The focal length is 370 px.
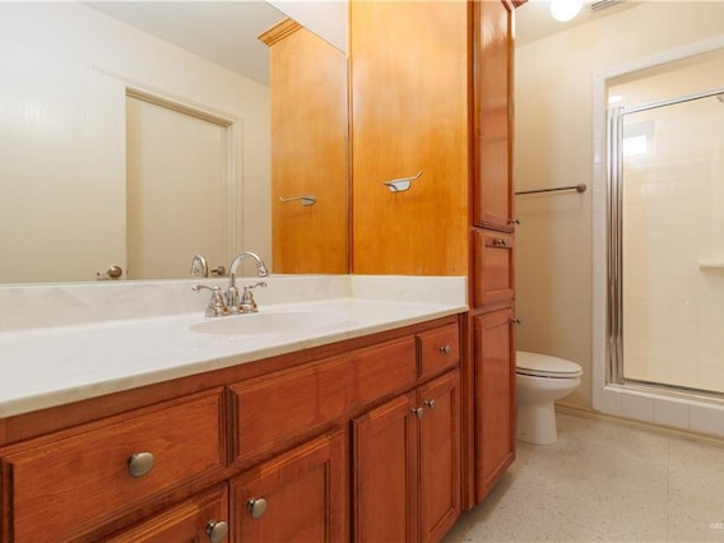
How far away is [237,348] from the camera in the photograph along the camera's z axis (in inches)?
24.4

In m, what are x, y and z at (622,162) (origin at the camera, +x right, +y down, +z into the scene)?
(1.53, -0.64, 2.12)

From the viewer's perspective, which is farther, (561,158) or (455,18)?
(561,158)

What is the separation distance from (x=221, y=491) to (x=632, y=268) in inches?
105

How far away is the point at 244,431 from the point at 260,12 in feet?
4.57

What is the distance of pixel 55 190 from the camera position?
90 centimetres

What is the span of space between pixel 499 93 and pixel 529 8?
1.06 m

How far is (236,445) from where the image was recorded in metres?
0.59

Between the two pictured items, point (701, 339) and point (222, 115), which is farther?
point (701, 339)

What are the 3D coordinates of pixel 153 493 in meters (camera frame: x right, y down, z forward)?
(-0.27, 0.29, 0.50)

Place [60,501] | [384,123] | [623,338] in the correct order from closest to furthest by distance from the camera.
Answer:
[60,501], [384,123], [623,338]

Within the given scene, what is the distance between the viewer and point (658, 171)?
233 cm

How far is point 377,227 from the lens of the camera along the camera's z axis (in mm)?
1504

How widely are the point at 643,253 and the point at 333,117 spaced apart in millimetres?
2136

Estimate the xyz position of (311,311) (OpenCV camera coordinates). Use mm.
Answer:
(-162, 132, 1224)

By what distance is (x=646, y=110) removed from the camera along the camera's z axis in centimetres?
208

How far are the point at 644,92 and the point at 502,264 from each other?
1879 millimetres

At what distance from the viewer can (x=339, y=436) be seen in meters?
0.78

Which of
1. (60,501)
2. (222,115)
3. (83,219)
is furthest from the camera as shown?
(222,115)

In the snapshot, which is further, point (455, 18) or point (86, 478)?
point (455, 18)

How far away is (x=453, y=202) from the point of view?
1280 millimetres

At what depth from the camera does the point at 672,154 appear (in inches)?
90.3

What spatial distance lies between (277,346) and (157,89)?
2.98 feet
